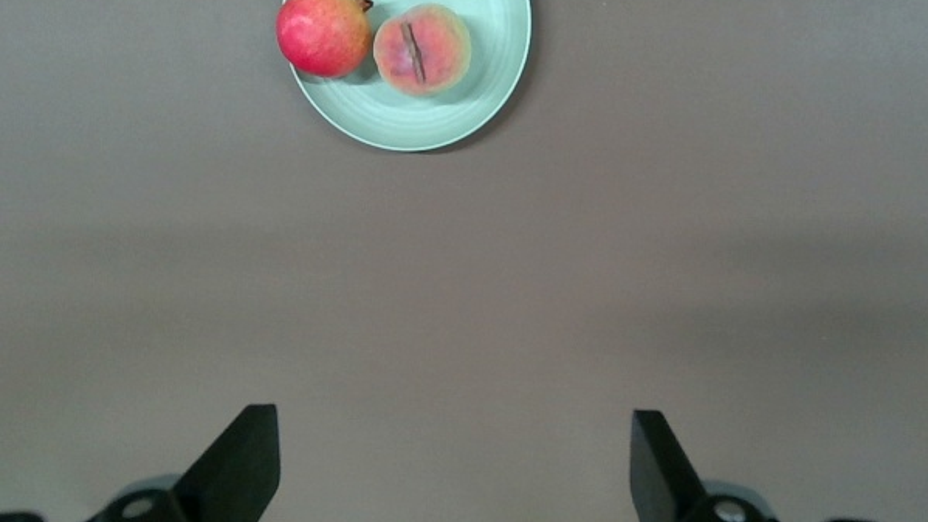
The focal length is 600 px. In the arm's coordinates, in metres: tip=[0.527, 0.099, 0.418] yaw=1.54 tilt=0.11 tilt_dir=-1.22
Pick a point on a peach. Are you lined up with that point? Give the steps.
Peach: pixel (422, 48)
Where the gripper would land: (530, 195)
Error right in the image ≈ -0.084 m
Error up in the image ≈ 0.131 m
Image right, in the arm's axes = (cos(yaw), sin(yaw)) = (cos(1.54), sin(1.54)) = (0.031, 1.000)
Image up, in the arm's axes = (-sin(yaw), cos(yaw)) = (-1.000, 0.031)
Move = error right × image right + error up × image up = -0.084 × (0.031, 1.000) + 0.131 × (-1.000, 0.031) = (-0.134, -0.080) m
Target = tip + move = (0.527, 0.099) + (-0.134, -0.080) = (0.393, 0.019) m
Length of the move = √((-0.134)² + (-0.080)²) = 0.156 m
Lined up (within 0.02 m)? 0.156 ≥ 0.02, so no
